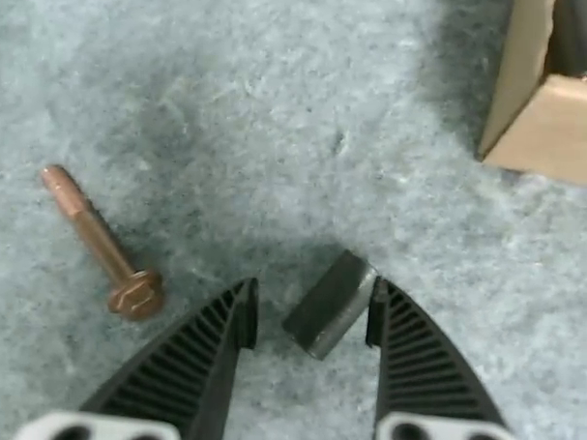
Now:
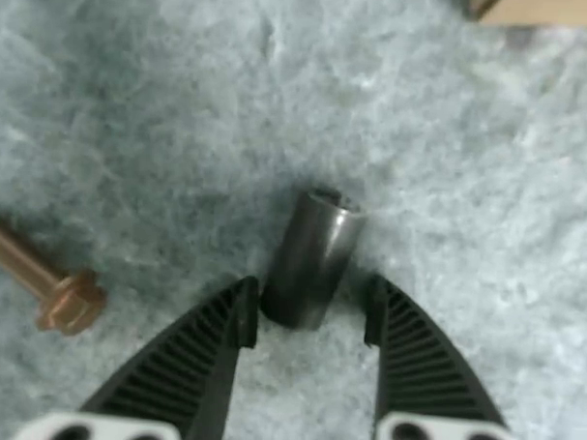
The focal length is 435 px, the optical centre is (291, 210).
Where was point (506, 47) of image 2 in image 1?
[501, 182]
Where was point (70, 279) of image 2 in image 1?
[144, 273]
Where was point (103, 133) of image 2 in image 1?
[206, 178]
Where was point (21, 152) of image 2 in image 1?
[140, 178]
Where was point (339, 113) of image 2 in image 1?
[378, 200]
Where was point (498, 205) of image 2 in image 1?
[486, 288]
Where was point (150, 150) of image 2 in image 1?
[235, 196]
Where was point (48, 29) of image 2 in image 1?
[192, 106]
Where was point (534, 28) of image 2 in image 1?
[522, 172]
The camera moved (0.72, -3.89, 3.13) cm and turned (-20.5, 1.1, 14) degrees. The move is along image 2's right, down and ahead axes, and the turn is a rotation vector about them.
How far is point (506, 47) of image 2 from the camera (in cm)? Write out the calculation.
Same point in image 1: (501, 182)
Lens distortion: small
Corrected for the turn = (501, 182) rotated by (20.5, -1.1, -14) degrees = (480, -40)
Shift in y = -40 - 47 = -87 px
Pixels from centre = -40 - 210 = -250 px
Depth = (focal length × move down - pixels from centre × move ahead) / shift = (435 × (-3.89) - (-250) × 3.13) / (-87) = (-1692.15 - (-782.5)) / (-87) = -909.65 / (-87) = 10.5 cm
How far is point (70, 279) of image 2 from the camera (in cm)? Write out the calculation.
Same point in image 1: (144, 273)
Lens distortion: small
Corrected for the turn = (144, 273) rotated by (20.5, -1.1, -14) degrees = (136, 152)
Shift in y = 152 - 279 = -127 px
Pixels from centre = 152 - 210 = -58 px
Depth = (focal length × move down - pixels from centre × move ahead) / shift = (435 × (-3.89) - (-58) × 3.13) / (-127) = (-1692.15 - (-181.54)) / (-127) = -1510.61 / (-127) = 11.9 cm
